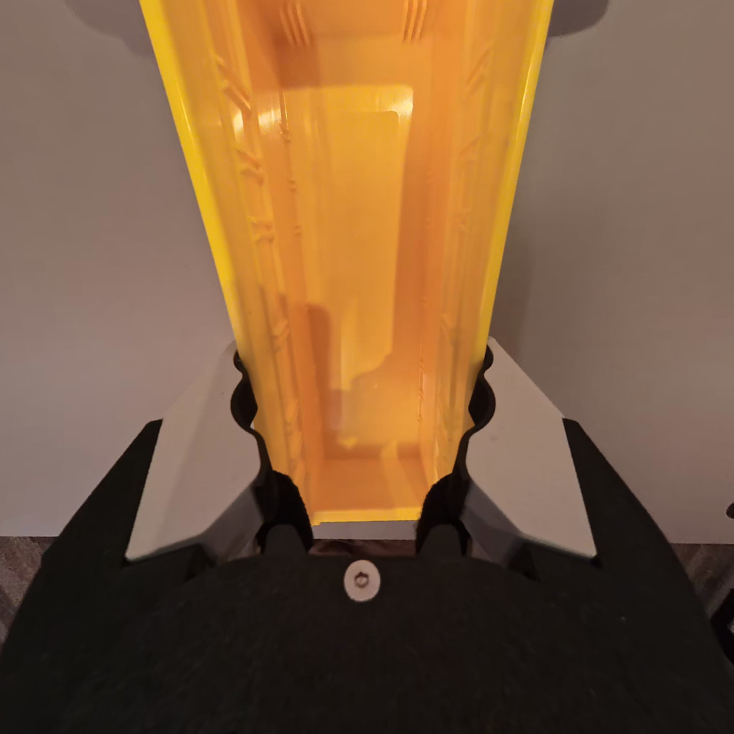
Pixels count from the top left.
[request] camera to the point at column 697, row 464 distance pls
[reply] about 354 mm
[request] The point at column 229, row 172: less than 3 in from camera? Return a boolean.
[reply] false
